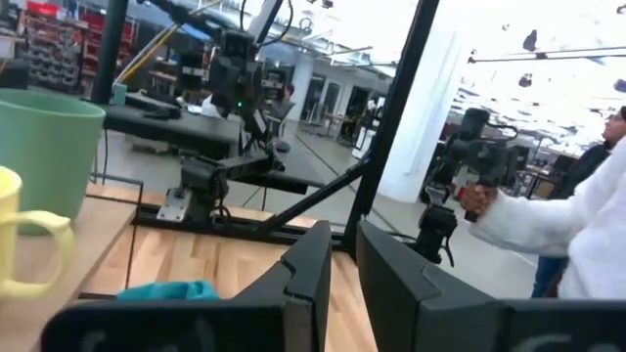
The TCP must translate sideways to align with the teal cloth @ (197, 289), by 6.8 inches left.
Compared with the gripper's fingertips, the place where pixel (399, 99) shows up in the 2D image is higher.
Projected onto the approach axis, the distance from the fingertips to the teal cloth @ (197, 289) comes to 10.0 inches.
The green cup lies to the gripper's left.
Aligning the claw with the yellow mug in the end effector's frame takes 6.8 inches left and 1.8 inches down.
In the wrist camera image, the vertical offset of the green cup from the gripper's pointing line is 0.3 inches up.
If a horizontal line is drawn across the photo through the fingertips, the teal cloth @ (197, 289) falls below it.
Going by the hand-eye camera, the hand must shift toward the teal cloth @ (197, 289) down.
